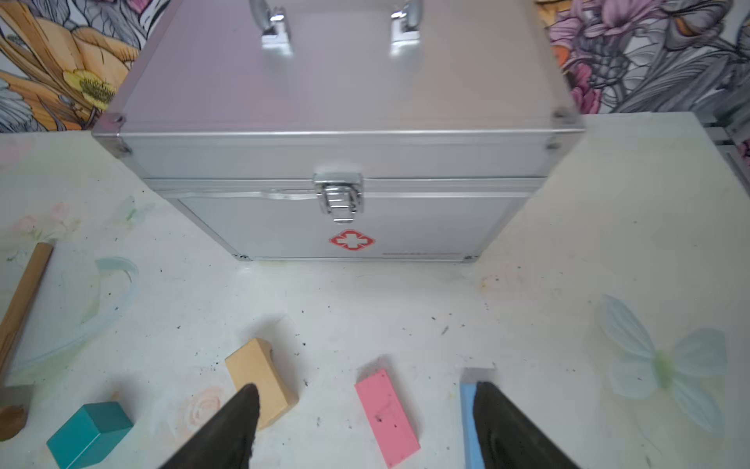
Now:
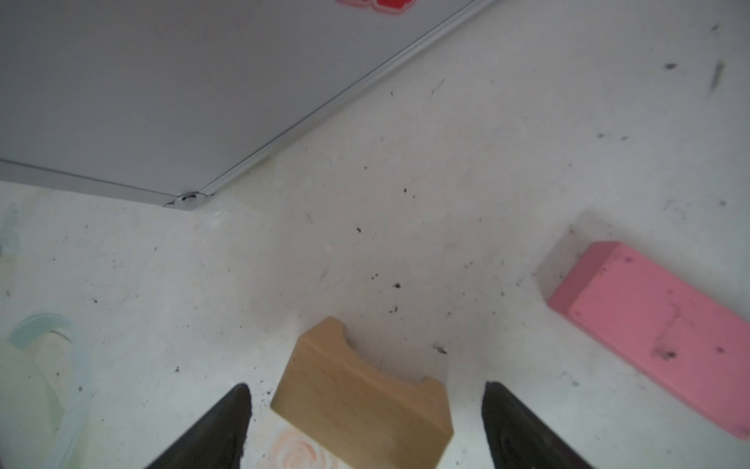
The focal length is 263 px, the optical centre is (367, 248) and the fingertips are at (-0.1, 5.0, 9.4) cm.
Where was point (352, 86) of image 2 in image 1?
[329, 258]
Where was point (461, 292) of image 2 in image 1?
[327, 361]
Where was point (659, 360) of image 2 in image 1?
[375, 420]
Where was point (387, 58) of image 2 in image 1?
[346, 257]
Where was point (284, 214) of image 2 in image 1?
[276, 286]
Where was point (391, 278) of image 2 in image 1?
[303, 339]
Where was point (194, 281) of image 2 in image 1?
[217, 290]
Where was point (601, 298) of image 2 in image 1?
[368, 385]
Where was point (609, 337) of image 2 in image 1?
[365, 403]
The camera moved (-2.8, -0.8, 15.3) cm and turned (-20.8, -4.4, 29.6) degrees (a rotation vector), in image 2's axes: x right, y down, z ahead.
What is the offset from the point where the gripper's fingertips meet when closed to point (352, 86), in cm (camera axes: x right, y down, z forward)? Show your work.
Same point in image 1: (329, 258)
Lens distortion: small, but non-square pixels can throw off triangulation
Depth: about 10.8 cm
Right of the camera: about -0.6 cm
Down from the camera: about -6.2 cm
From the fingertips = (right, down, depth) - fingertips = (-0.6, -6.2, 10.8) - (-0.1, 5.0, 9.4) = (-0.5, -11.2, 1.4) cm
Would closing now pinch that exact spot? no
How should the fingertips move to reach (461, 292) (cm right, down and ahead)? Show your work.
Same point in image 1: (327, 361)
Lens distortion: small, but non-square pixels can throw off triangulation
Depth: about 11.0 cm
Right of the camera = (x - centre x) * depth / focal length = (461 - 367) * 11.0 / 263 = 3.9 cm
Down from the camera = (y - centre y) * depth / focal length = (292 - 248) * 11.0 / 263 = 1.8 cm
From the fingertips = (right, down, depth) - fingertips = (3.9, 1.8, 11.0) - (-0.1, 5.0, 9.4) = (4.0, -3.2, 1.6) cm
Would closing now pinch that exact spot? no
